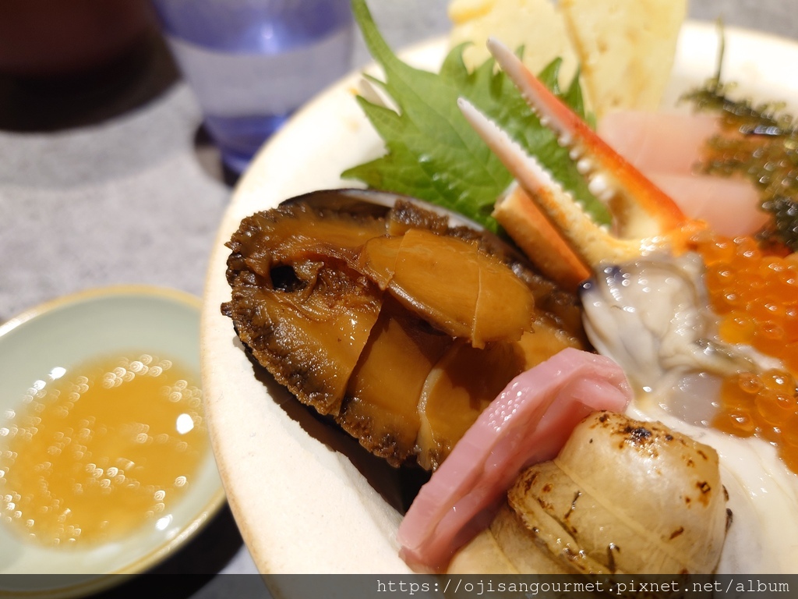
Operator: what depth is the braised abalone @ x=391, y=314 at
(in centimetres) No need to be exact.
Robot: 15 centimetres.
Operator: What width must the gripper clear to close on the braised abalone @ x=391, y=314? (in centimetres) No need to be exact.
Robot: Just about 4 centimetres.
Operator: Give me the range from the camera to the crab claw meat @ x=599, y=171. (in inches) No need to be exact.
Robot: That's 7 inches.
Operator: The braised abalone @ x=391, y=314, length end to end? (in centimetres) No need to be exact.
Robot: I'd say 6 centimetres.
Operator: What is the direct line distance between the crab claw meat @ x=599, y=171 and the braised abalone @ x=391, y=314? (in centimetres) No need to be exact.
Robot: Estimated: 5 centimetres.
